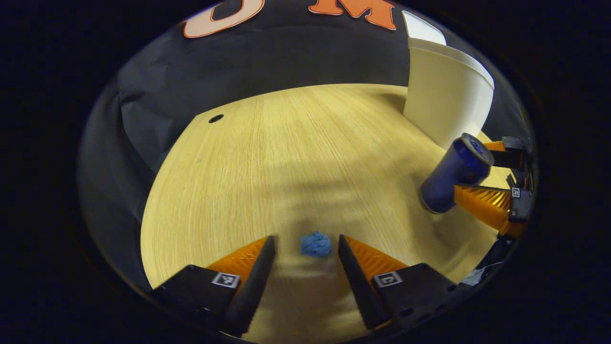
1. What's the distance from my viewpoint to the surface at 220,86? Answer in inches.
18.4
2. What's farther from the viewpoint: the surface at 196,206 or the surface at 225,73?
surface at 225,73
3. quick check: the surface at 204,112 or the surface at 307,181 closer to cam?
surface at 307,181
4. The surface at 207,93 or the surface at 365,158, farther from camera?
surface at 207,93
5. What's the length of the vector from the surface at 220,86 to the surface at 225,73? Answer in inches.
2.7
